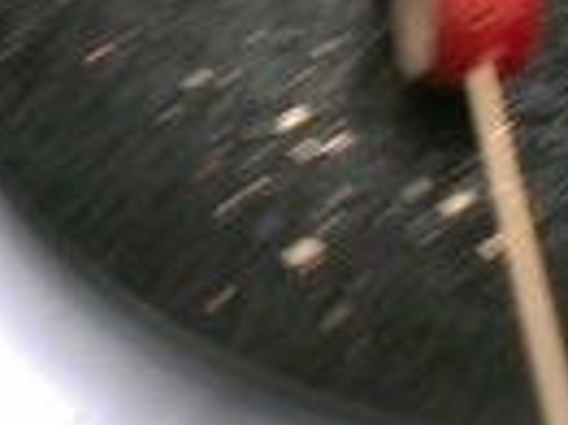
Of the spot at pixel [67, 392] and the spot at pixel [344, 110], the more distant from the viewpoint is the spot at pixel [344, 110].
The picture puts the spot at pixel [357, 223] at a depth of 173 mm.
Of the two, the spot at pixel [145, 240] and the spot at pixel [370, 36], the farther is the spot at pixel [370, 36].
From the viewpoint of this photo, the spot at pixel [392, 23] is 204 mm away.
